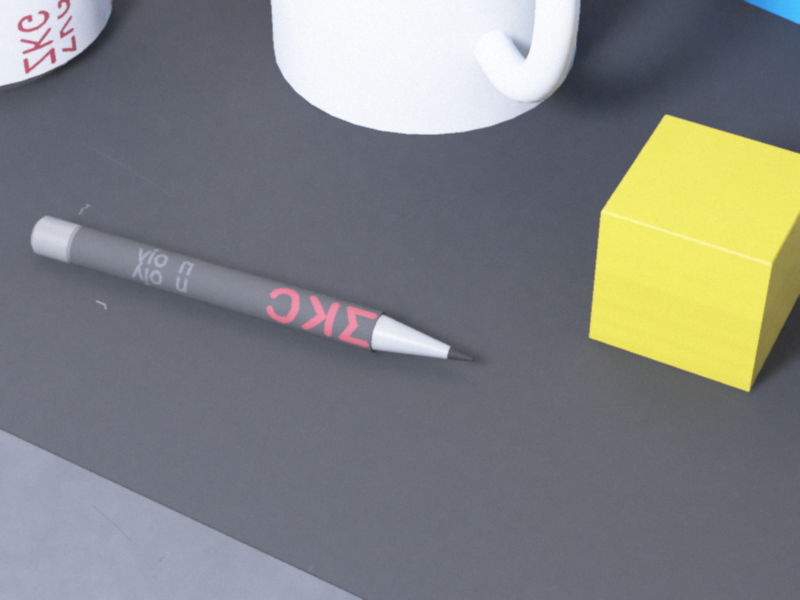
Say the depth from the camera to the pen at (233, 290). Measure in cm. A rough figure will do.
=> 43 cm
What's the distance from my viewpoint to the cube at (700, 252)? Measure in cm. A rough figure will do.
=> 40 cm
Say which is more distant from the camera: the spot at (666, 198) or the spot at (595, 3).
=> The spot at (595, 3)
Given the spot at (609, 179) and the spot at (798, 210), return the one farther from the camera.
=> The spot at (609, 179)
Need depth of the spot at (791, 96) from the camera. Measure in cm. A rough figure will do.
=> 50 cm
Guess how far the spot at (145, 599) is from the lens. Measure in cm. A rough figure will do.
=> 148 cm
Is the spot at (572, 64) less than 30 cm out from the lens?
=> No
